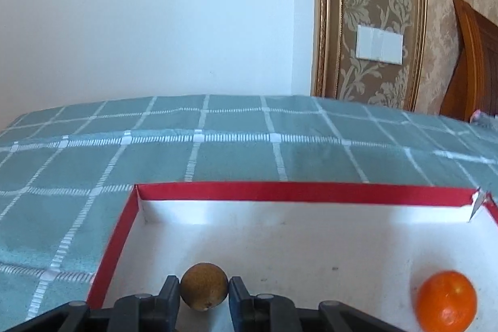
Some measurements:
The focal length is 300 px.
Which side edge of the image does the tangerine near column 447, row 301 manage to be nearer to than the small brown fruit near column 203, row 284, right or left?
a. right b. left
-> a
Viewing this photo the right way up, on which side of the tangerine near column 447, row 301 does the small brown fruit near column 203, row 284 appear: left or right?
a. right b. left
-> b
